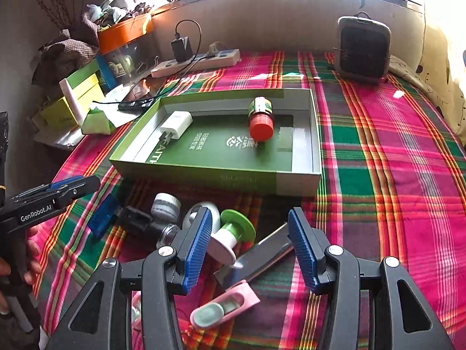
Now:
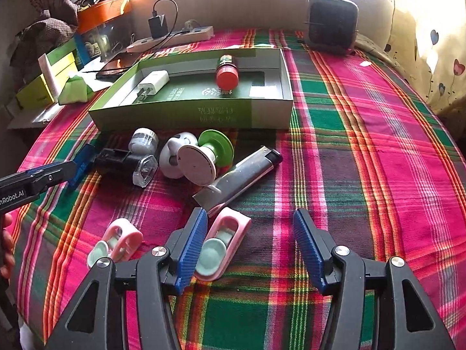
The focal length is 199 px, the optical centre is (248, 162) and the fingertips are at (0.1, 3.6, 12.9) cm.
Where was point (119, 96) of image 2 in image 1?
[140, 138]
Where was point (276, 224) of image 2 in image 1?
[290, 303]
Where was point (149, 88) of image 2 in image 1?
[171, 133]
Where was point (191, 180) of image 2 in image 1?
[213, 257]
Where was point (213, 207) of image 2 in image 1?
[231, 285]
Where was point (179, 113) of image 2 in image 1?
[202, 177]
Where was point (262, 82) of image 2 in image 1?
[290, 128]
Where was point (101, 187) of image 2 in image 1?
[126, 243]
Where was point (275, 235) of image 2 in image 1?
[287, 313]
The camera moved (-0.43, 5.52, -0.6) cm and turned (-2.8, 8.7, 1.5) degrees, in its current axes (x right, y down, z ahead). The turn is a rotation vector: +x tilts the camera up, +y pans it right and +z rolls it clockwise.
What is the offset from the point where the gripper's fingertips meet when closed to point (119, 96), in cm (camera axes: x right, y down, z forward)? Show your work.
Match in image 1: (140, 138)
Lens distortion: too large to triangulate
Estimated depth ≈ 24.0 cm
Right of the camera ≈ -19.4 cm
Down from the camera ≈ -9.8 cm
From the fingertips = (right, down, depth) − fingertips = (-19.4, -9.8, 24.0) − (0.1, 3.6, 12.9) = (-19.5, -13.4, 11.1) cm
Between the fingers? no
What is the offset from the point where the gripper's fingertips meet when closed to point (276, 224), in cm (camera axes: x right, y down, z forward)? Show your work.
Match in image 1: (290, 303)
Lens distortion: too large to triangulate
Estimated depth ≈ 13.2 cm
Right of the camera ≈ 1.9 cm
Down from the camera ≈ 4.3 cm
From the fingertips = (right, down, depth) − fingertips = (1.9, 4.3, 13.2) − (0.1, 3.6, 12.9) = (1.8, 0.7, 0.3) cm
Between the fingers? yes
